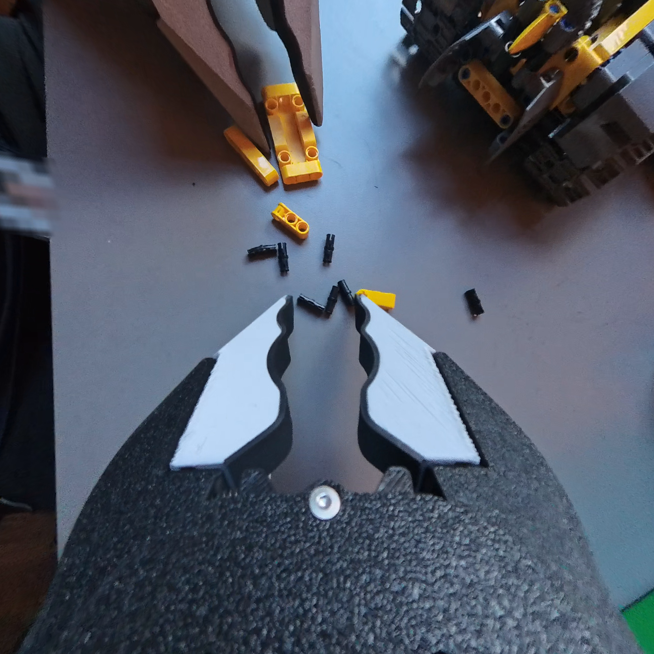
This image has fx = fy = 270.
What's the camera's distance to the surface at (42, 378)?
21.0 centimeters.
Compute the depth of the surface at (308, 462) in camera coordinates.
15.0 centimeters.
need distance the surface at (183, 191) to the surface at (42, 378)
18.7 centimeters.
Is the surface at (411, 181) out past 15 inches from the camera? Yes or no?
No.
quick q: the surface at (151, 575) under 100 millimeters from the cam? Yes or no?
Yes.
